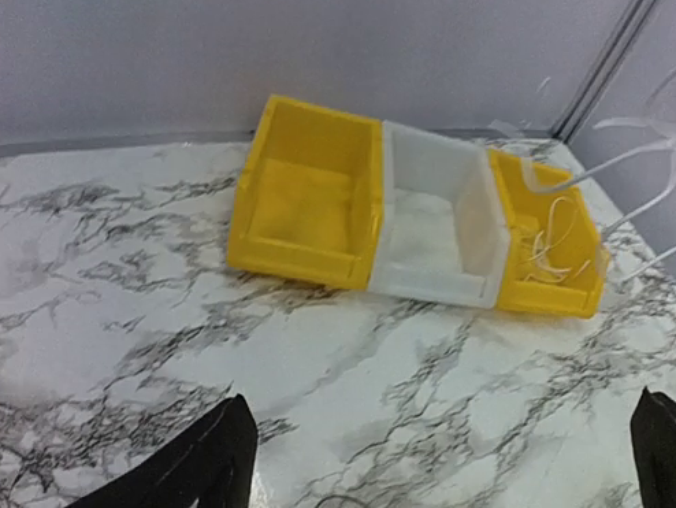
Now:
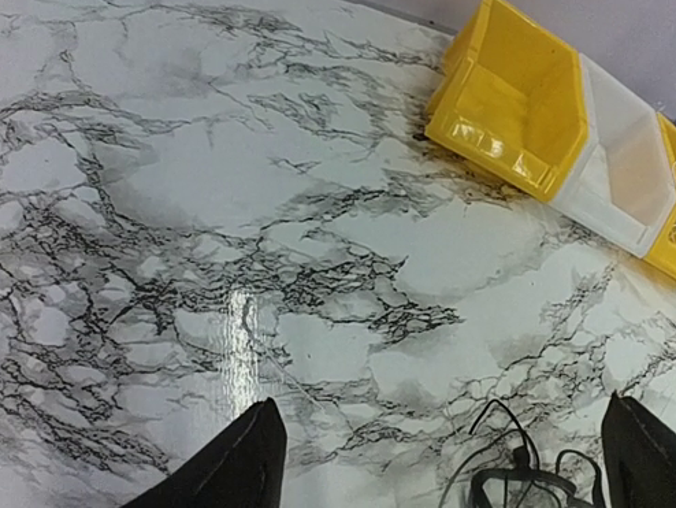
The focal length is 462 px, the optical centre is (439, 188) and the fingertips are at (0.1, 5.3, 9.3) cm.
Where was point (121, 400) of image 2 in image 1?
out of view
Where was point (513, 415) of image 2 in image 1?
[365, 503]
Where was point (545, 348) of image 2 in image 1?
[391, 431]
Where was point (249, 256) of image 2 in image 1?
[99, 415]
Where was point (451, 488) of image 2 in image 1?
out of view
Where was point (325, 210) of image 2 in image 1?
[153, 359]
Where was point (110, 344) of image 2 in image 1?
[13, 506]
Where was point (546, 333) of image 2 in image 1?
[391, 416]
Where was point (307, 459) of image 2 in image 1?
out of view
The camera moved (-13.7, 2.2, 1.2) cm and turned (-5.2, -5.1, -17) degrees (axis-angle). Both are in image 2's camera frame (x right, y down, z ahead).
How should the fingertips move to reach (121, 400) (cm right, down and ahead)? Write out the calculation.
Match in image 1: out of view, so can't triangulate
Depth ≈ 17.5 cm
Right of the camera ≈ -15.8 cm
Down from the camera ≈ 10.5 cm
Offset = (right, down, depth) - fingertips = (-15.8, 10.5, 17.5) - (0.1, 5.3, 9.3) = (-15.9, 5.2, 8.2) cm
Between the fingers? no
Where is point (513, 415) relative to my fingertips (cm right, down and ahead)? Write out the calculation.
Match in image 1: (365, 503)
Lens distortion: too large to triangulate
Depth ≈ 28.5 cm
Right of the camera ≈ 5.0 cm
Down from the camera ≈ 15.4 cm
Offset = (right, down, depth) - fingertips = (5.0, 15.4, 28.5) - (0.1, 5.3, 9.3) = (4.9, 10.1, 19.2) cm
Between the fingers? no
